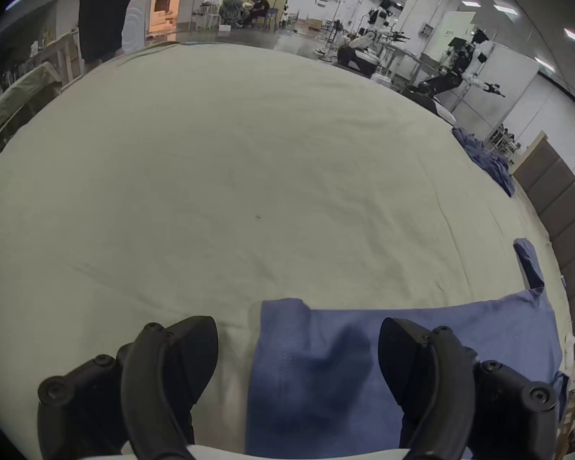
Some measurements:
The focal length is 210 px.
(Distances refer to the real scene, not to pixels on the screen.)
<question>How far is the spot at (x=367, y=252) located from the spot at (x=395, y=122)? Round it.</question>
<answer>~33 cm</answer>
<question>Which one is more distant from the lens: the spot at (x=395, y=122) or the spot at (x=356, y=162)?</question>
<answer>the spot at (x=395, y=122)</answer>
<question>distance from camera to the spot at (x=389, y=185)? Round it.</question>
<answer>~19 cm</answer>
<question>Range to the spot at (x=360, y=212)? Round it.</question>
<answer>~16 cm</answer>
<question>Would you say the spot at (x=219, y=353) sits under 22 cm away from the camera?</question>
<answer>yes</answer>
